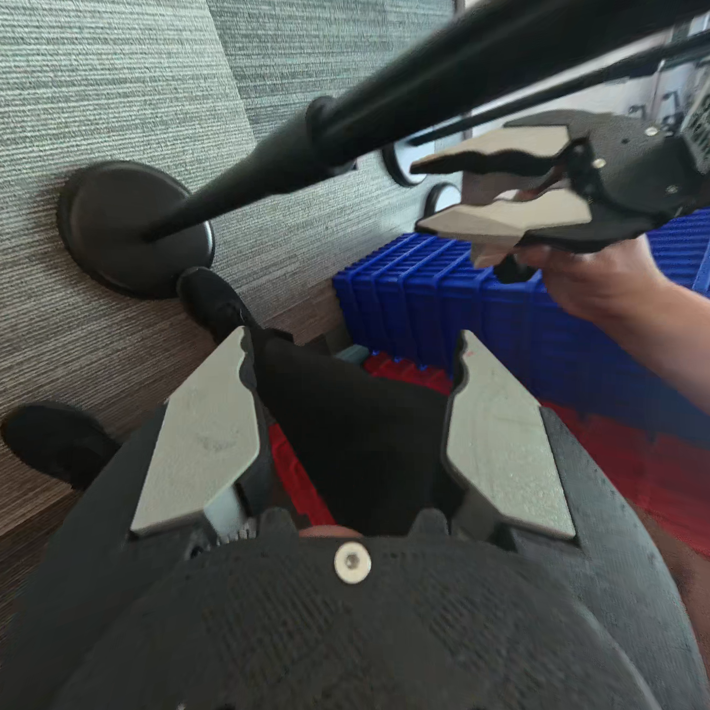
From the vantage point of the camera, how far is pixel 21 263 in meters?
0.485

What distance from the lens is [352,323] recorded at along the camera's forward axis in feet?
3.086

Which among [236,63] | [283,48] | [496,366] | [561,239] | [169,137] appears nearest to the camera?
[496,366]

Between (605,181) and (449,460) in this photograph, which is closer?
(449,460)

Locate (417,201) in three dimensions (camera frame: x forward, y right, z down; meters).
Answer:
(1.074, 0.226, -0.553)

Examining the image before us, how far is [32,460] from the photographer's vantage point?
0.501 m

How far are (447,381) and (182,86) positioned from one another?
2.880ft

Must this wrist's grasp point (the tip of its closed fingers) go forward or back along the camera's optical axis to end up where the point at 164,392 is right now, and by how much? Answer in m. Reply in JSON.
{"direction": "forward", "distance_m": 0.513}

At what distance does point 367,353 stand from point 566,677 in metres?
1.032

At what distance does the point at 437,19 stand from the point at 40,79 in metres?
1.098

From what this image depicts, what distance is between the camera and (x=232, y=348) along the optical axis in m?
0.111

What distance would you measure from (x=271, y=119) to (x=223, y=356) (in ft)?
2.664

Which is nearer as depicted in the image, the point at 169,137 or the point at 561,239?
the point at 561,239

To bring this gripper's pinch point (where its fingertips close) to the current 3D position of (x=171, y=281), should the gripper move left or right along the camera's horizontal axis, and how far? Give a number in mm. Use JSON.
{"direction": "left", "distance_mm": 373}

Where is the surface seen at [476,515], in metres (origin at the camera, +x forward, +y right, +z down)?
(0.065, 0.026, 0.035)

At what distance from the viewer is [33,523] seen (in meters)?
0.563

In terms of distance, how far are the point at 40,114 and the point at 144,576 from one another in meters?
0.742

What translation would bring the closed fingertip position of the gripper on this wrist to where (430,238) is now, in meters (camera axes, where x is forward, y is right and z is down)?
(0.720, 0.221, -0.325)

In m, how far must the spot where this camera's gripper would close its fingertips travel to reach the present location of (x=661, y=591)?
0.127

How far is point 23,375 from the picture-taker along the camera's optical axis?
1.687 feet

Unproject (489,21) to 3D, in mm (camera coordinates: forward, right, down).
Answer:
(83, 38, -93)

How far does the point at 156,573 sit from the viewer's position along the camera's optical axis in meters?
0.052

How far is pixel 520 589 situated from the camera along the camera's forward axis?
47 mm

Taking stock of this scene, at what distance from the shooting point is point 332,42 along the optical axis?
29.21 inches

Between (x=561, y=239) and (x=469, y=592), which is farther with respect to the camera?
(x=561, y=239)

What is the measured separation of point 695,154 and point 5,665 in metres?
0.321

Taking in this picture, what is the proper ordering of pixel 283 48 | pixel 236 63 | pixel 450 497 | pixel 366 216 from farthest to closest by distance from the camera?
pixel 366 216 → pixel 283 48 → pixel 236 63 → pixel 450 497
